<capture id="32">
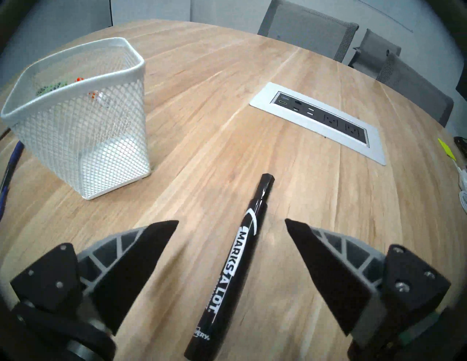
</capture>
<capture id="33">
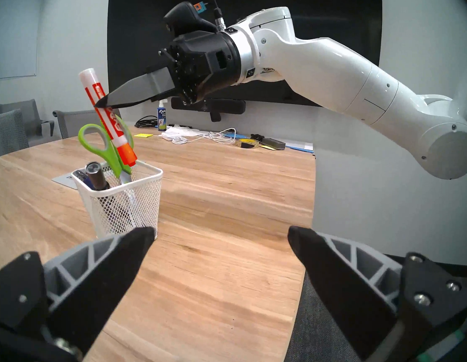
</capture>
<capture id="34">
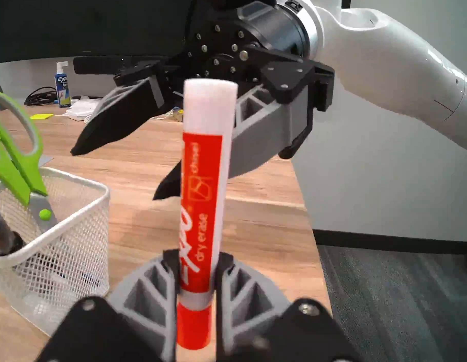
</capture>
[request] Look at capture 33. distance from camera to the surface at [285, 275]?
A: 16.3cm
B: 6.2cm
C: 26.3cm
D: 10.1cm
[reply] C: 26.3cm
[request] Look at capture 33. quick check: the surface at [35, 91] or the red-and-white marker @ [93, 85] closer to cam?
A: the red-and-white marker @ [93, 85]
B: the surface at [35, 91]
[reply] A: the red-and-white marker @ [93, 85]
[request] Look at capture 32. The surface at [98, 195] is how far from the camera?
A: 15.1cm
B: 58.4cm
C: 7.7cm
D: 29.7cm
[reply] A: 15.1cm
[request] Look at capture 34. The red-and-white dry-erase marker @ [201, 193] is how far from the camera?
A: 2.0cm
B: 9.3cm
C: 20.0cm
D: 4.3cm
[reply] B: 9.3cm
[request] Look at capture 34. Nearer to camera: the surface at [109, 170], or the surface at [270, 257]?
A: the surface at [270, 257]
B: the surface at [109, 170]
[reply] A: the surface at [270, 257]
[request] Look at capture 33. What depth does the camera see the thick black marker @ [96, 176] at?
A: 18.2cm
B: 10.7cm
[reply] A: 18.2cm
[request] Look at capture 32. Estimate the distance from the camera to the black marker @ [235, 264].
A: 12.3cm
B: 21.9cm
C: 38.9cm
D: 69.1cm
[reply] A: 12.3cm
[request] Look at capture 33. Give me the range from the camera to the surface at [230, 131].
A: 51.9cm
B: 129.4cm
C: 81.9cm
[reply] B: 129.4cm
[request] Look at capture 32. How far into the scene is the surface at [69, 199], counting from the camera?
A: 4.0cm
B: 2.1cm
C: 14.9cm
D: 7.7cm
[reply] C: 14.9cm
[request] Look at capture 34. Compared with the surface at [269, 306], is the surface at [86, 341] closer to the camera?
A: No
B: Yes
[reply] B: Yes
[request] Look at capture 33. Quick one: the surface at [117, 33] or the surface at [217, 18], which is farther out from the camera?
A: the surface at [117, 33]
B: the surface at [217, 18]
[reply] A: the surface at [117, 33]
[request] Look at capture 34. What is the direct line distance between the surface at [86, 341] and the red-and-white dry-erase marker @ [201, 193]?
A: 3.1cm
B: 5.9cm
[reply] B: 5.9cm
